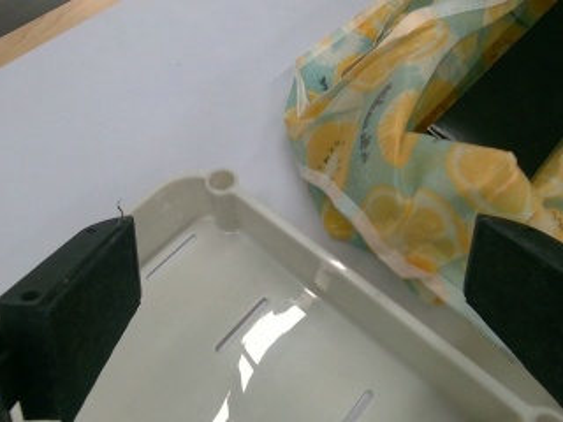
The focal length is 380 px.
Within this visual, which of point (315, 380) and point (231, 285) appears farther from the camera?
point (231, 285)

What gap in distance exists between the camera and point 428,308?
0.620 feet

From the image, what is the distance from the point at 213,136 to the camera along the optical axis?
254 mm

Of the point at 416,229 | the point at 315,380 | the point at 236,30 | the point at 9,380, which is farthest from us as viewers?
the point at 236,30

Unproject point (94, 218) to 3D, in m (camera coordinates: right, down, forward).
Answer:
(-0.113, 0.005, 0.223)

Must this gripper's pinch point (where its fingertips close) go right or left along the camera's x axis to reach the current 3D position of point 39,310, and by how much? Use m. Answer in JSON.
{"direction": "left", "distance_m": 0.042}

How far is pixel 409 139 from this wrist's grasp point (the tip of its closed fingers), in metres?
0.065

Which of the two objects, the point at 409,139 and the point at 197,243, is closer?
the point at 409,139

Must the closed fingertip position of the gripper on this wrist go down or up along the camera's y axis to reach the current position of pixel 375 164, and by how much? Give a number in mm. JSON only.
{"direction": "up", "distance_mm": 26}

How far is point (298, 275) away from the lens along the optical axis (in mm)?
197

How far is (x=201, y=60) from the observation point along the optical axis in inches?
11.60

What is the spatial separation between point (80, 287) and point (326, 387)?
135 millimetres

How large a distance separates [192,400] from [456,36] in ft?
0.676

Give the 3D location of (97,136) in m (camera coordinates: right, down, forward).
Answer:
(-0.128, -0.052, 0.258)

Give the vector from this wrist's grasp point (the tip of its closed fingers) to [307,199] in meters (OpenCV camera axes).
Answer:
(0.011, -0.014, 0.113)

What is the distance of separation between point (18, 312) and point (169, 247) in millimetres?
153

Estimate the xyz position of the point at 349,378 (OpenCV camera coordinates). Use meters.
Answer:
(0.030, 0.076, 0.173)

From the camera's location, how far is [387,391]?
170 mm

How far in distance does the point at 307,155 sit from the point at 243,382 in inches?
4.55

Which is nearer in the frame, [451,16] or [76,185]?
[451,16]

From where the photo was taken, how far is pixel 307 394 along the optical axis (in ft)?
0.559

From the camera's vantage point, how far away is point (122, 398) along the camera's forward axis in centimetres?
17.1

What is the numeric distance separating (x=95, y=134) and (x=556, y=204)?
26.9cm

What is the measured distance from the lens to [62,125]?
0.264 m

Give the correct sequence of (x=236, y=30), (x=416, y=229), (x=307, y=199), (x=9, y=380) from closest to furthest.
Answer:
1. (x=9, y=380)
2. (x=416, y=229)
3. (x=307, y=199)
4. (x=236, y=30)

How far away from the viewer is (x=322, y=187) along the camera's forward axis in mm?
182

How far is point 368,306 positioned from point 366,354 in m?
0.029
